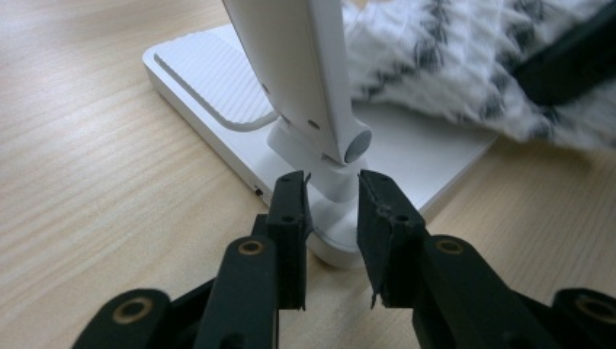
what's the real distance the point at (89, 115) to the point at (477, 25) about 0.193 meters
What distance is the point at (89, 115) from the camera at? about 0.171 meters
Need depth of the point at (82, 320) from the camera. about 0.107 meters
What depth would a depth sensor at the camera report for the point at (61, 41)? about 0.217 meters
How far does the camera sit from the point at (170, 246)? about 0.125 meters
